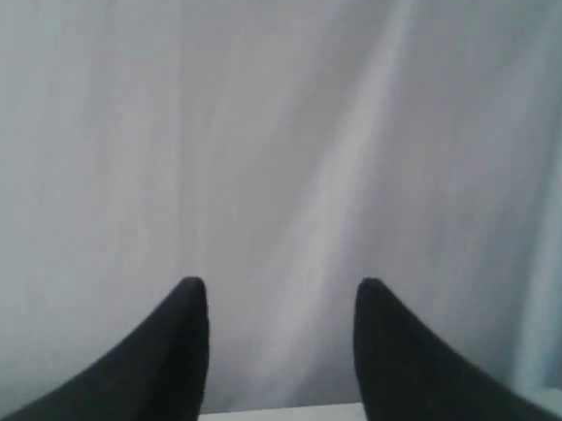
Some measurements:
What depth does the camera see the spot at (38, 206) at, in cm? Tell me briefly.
The spot at (38, 206) sits 61.2 centimetres from the camera.
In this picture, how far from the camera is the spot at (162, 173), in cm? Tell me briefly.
Measured from the camera, the spot at (162, 173) is 64.6 centimetres away.
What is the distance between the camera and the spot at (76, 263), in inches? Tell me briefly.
From the viewpoint of this photo, the spot at (76, 263) is 25.5 inches away.
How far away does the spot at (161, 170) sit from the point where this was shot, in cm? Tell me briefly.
Measured from the camera, the spot at (161, 170) is 64.5 centimetres away.
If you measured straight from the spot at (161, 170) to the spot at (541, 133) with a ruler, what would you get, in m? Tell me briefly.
The Euclidean distance from the spot at (161, 170) to the spot at (541, 133) measures 0.636 metres.
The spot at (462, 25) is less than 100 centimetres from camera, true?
yep
